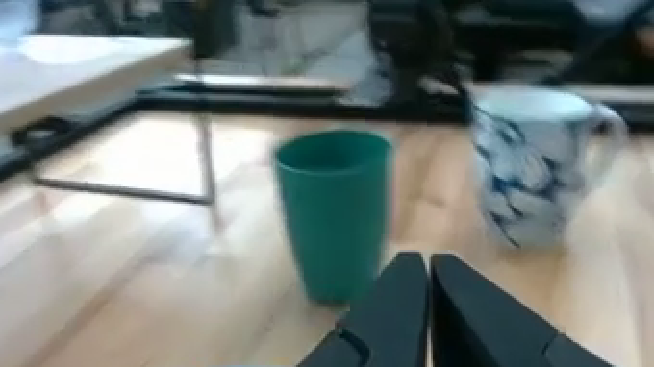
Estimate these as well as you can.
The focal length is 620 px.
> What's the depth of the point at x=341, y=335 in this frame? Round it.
0.07 m.
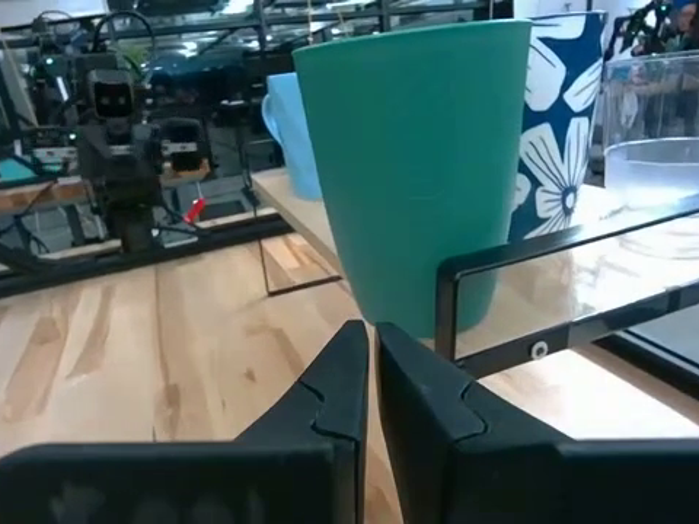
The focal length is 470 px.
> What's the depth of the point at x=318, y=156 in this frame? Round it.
0.16 m.
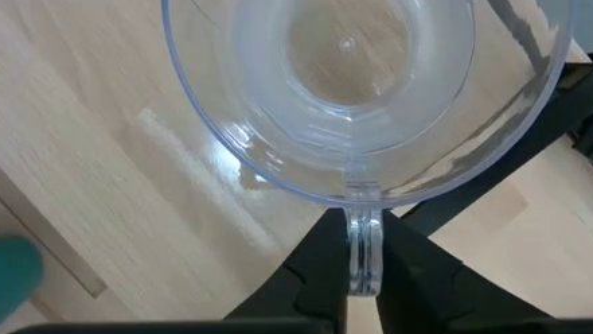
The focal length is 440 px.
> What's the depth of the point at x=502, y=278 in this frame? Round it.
0.32 m.
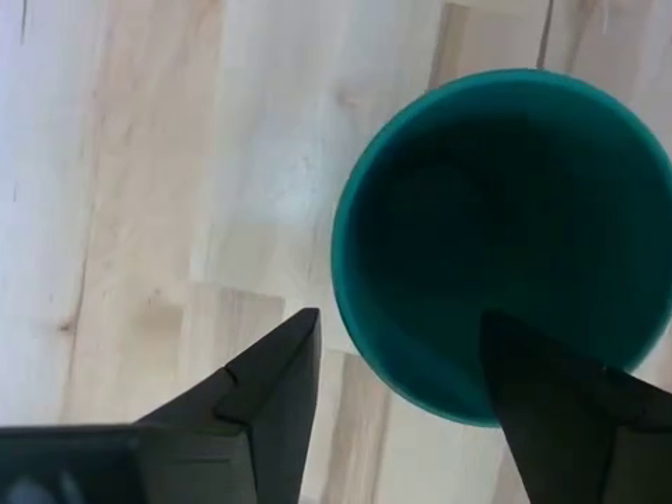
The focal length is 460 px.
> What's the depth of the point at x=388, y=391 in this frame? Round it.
0.21 m.
